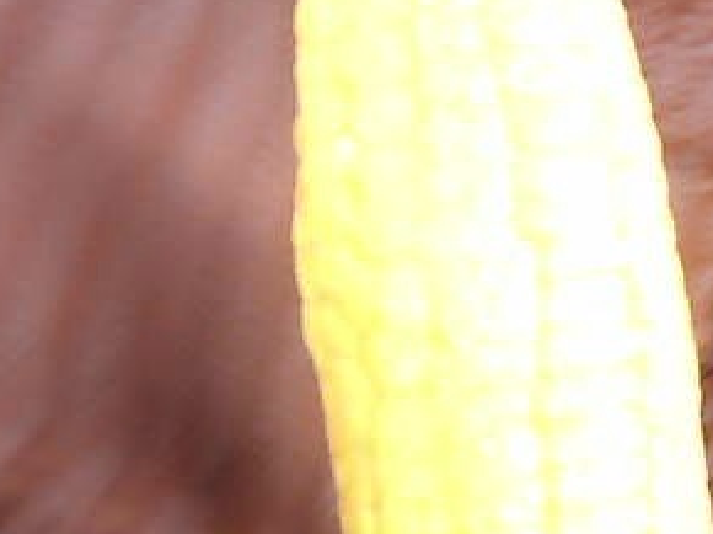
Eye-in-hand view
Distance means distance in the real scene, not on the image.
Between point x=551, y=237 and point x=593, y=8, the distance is 0.9 in.
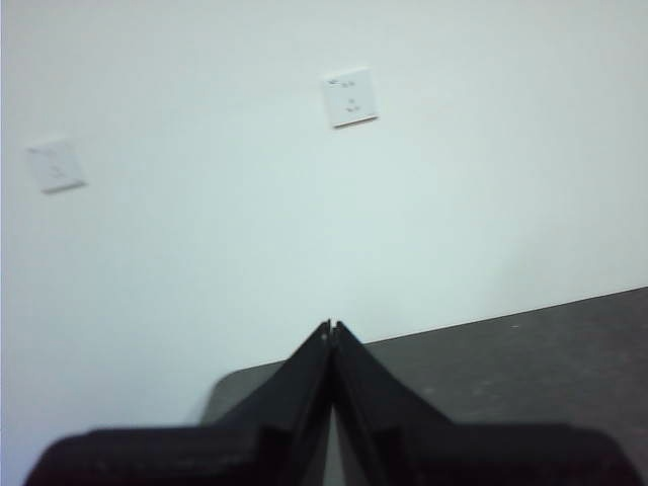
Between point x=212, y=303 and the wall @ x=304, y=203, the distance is 11.2 in.
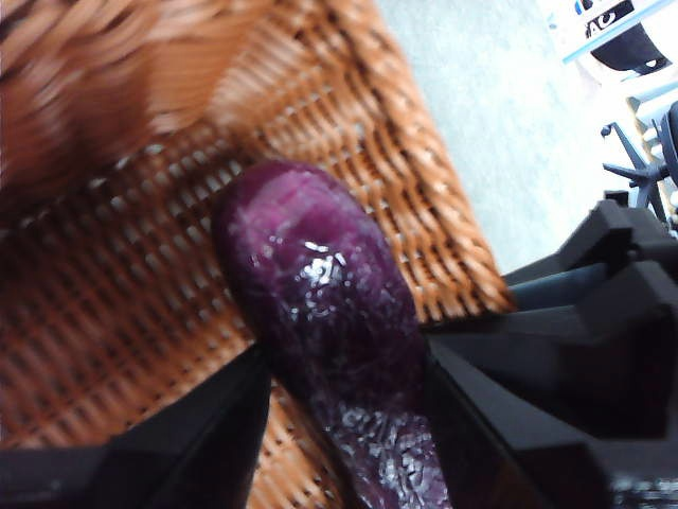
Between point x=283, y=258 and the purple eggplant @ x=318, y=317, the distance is 0.6 in.
